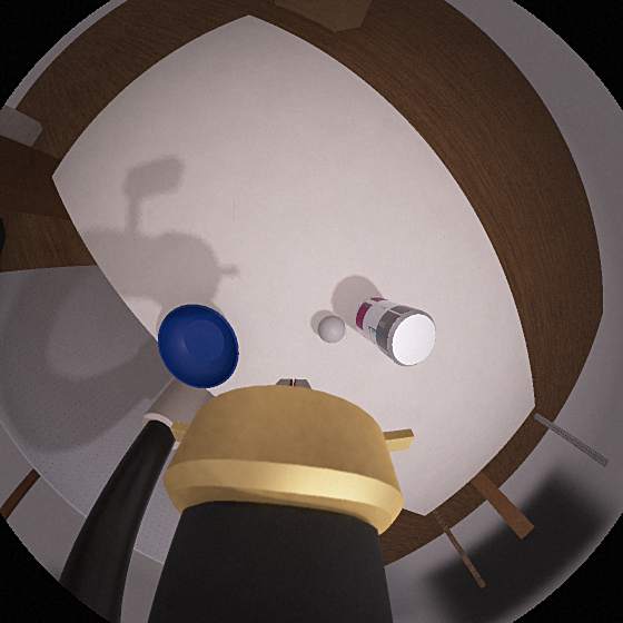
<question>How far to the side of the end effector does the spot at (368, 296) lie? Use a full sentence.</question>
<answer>The left-right offset of the spot at (368, 296) with respect to the end effector is 98 mm right.</answer>
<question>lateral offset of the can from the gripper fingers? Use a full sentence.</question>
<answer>In the left-right direction, the can is displaced from the claw by 99 mm right.</answer>
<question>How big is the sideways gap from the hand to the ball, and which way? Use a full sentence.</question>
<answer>The arm's lateral step to align the jaws with the ball is 38 mm right.</answer>
